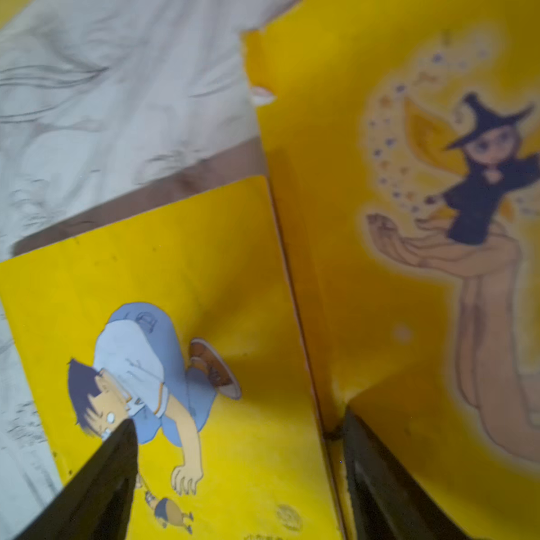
What's the distance from the claw tips to the bright yellow cartoon-child paperback at (151, 308)? A rough figure will do. Roughly 2 in.
